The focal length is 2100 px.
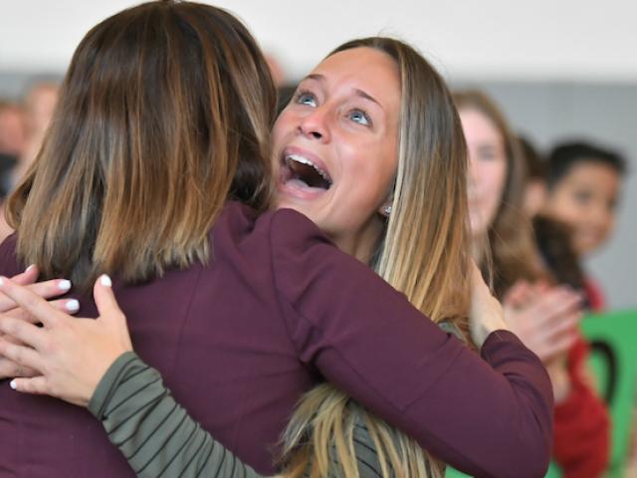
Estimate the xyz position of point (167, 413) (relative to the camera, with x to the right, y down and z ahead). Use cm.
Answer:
(-17, 20, 243)

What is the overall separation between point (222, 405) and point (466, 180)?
0.79m

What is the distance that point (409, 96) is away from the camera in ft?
10.4

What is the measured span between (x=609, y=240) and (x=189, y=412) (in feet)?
21.0

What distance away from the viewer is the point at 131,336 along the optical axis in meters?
2.57

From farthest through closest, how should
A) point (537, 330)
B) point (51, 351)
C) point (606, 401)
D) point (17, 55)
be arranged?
1. point (17, 55)
2. point (606, 401)
3. point (537, 330)
4. point (51, 351)

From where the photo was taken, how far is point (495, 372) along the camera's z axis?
2603 millimetres

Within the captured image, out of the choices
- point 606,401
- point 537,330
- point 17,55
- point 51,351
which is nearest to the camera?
point 51,351

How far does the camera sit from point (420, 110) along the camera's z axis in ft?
10.4

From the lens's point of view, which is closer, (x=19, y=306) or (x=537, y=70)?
(x=19, y=306)

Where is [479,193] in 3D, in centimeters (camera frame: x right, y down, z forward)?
(41, -11, 533)

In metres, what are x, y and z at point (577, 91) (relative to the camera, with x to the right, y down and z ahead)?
(1.09, -0.62, 8.83)

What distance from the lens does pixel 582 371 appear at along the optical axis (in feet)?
17.8

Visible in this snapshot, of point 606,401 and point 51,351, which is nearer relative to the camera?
point 51,351

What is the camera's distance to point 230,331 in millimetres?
2543

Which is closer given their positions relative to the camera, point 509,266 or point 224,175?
point 224,175

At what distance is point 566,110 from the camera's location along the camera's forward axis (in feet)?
28.8

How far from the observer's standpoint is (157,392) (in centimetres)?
242

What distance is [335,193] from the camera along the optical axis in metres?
3.15

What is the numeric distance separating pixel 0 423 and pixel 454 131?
35.3 inches

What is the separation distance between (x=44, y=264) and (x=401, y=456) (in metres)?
0.52

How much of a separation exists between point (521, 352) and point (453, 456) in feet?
1.13

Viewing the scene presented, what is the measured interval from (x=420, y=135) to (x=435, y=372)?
2.37 ft
